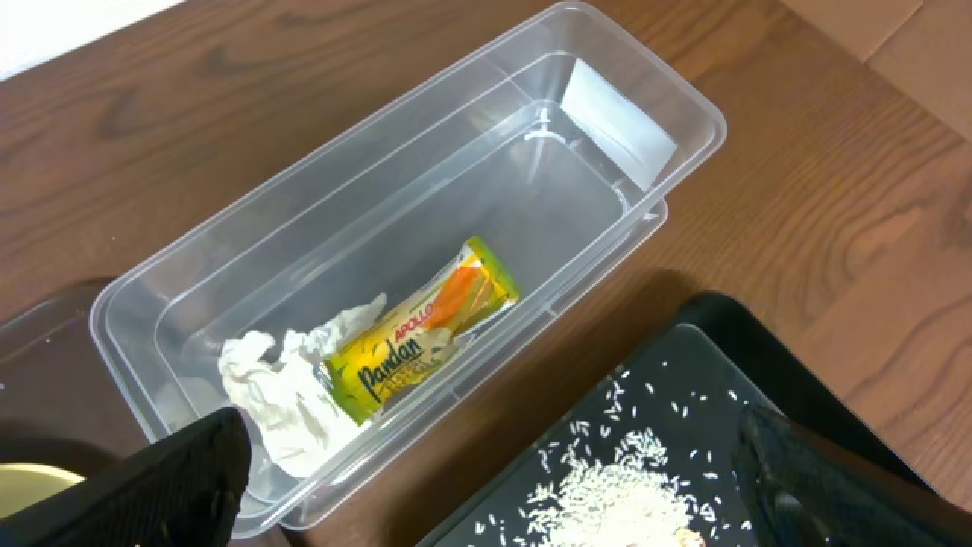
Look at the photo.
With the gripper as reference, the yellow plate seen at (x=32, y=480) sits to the left.
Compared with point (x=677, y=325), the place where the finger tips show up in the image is lower.
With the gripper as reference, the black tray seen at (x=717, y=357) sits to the right.
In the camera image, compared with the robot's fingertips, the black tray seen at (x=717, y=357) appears higher.
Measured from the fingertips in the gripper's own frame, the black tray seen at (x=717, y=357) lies 15.3 centimeters right, 11.3 centimeters down and 19.8 centimeters forward.
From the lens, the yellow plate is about 26.3 centimeters away.
